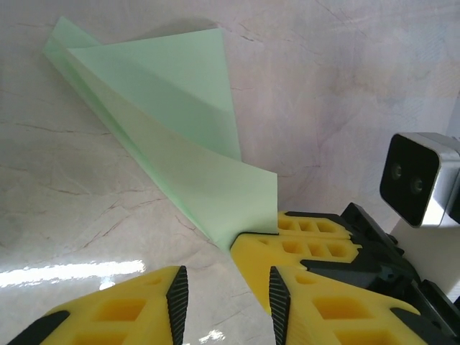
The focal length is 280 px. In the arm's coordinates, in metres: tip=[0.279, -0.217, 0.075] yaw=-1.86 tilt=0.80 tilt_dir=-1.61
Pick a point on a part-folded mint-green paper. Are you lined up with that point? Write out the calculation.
Part-folded mint-green paper: pixel (159, 91)
Where the gripper would land if lowered straight down: (140, 225)
Offset right in the image ~ 0.014 m
Offset up in the image ~ 0.061 m
Image right, in the arm's axes = (cos(yaw), sin(yaw)) = (cos(-1.86), sin(-1.86)) = (-0.285, -0.958)
Image up, in the arm's axes = (-sin(yaw), cos(yaw)) = (0.958, -0.285)
Move = offset right * image right + offset up * image up = 0.014 * (-0.285, -0.958) + 0.061 * (0.958, -0.285) = (0.054, -0.031) m
New position = tip + move = (0.279, -0.217) + (0.054, -0.031) = (0.333, -0.248) m
Distance to move = sqrt(0.054**2 + (-0.031)**2) = 0.062 m
Lined up (within 0.02 m)? 0.062 >= 0.02, so no
